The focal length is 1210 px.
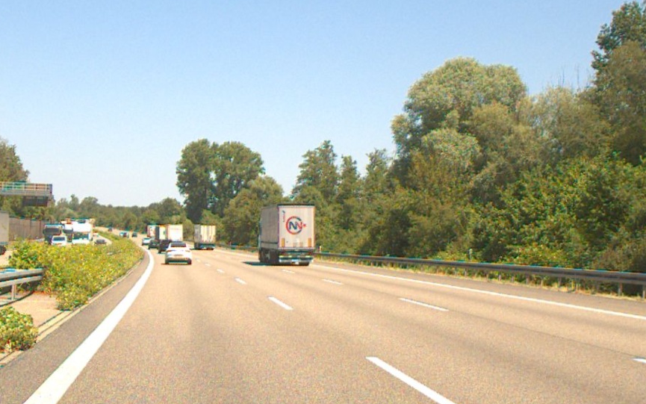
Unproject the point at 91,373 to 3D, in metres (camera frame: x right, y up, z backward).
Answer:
(-2.70, -1.90, -13.84)

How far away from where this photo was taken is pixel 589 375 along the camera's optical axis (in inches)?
576

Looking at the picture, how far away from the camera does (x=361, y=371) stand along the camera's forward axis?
14.5m

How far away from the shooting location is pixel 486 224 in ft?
220

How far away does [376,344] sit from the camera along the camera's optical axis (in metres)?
18.5

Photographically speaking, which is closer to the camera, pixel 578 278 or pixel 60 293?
pixel 60 293

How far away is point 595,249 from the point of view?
167 ft

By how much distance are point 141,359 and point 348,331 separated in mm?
6464

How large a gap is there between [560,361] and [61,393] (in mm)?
7332

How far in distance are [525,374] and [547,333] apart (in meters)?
6.84

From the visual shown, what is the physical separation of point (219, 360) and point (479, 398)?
4.54 metres

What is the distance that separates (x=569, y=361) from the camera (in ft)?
53.8

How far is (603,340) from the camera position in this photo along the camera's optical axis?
20.0 metres

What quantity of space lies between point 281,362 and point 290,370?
94 centimetres

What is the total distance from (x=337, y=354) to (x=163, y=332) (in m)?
4.48

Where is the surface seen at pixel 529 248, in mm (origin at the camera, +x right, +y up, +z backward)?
(8740, -1889, -52152)

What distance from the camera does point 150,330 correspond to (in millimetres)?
20549

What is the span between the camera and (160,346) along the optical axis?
1764cm

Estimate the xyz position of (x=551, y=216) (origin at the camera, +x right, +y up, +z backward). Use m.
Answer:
(11.11, -0.66, -60.21)
